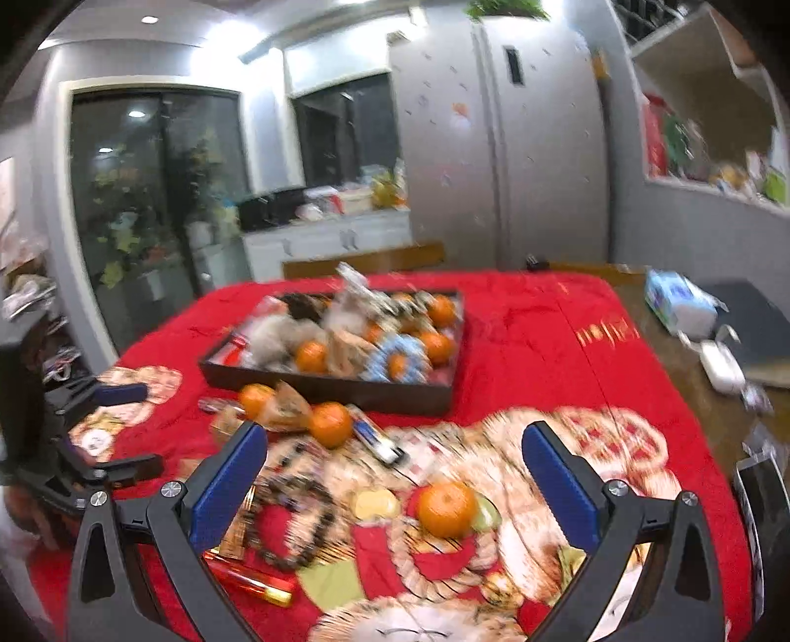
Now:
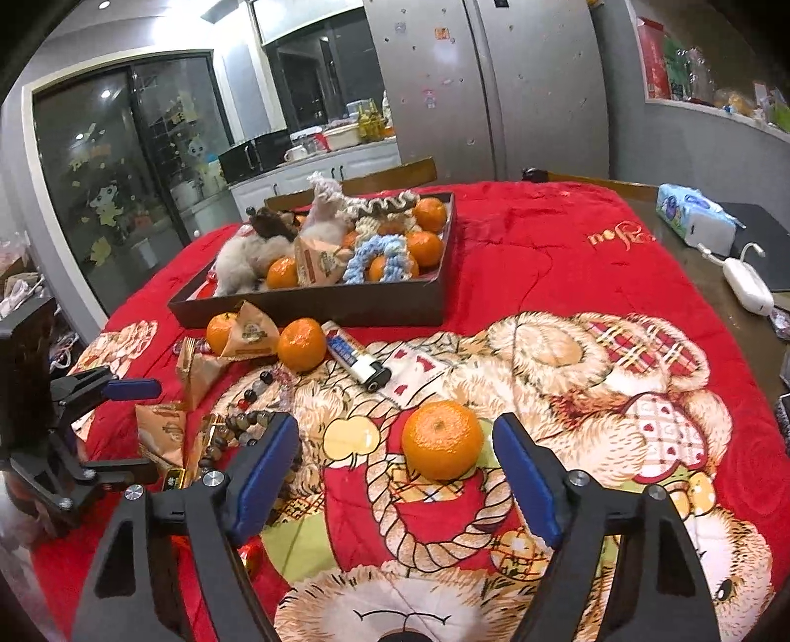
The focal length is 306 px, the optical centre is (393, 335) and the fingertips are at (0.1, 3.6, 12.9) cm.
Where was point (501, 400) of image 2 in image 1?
[493, 481]
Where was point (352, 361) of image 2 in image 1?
[375, 443]
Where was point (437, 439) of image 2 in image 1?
[446, 508]
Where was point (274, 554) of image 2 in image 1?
[310, 589]
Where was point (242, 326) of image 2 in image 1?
[279, 402]
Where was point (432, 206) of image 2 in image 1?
[445, 307]
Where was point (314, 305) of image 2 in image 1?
[341, 391]
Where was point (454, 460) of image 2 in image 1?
[457, 523]
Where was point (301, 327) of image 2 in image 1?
[332, 410]
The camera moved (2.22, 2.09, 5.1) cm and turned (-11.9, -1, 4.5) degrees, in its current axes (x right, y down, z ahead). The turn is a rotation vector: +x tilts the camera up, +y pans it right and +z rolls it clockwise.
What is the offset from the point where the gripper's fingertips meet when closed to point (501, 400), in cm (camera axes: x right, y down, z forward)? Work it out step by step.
In image 1: (493, 481)
Lens distortion: too large to triangulate
Estimated depth ~ 16.1 cm
Right of the camera ~ 6.1 cm
Down from the camera ~ 3.6 cm
Offset = (right, down, depth) - fingertips = (6.1, 3.6, 16.1) - (0.1, 3.6, 12.9) = (6.0, 0.0, 3.2) cm
Between the fingers? no
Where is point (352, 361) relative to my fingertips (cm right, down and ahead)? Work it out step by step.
In image 1: (375, 443)
Lens distortion: small
Corrected for the turn = (375, 443) rotated by (11.9, 1, -4.5) degrees = (387, 376)
Disparity in x = 387 - 352 = 35 px
Pixels from centre = 387 - 393 = -6 px
Depth = (focal length * move right - pixels from centre * move ahead) / disparity = (306 * 2.22 - (-6) * 5.1) / 35 = (679.32 - (-30.6)) / 35 = 709.92 / 35 = 20.3 cm
Right of the camera = (x - centre x) * depth / focal length = (352 - 393) * 20.3 / 306 = -2.7 cm
Down from the camera = (y - centre y) * depth / focal length = (361 - 335) * 20.3 / 306 = 1.7 cm
Offset = (right, down, depth) - fingertips = (-2.7, 1.7, 20.3) - (0.1, 3.6, 12.9) = (-2.8, -1.9, 7.4) cm
Between the fingers? no
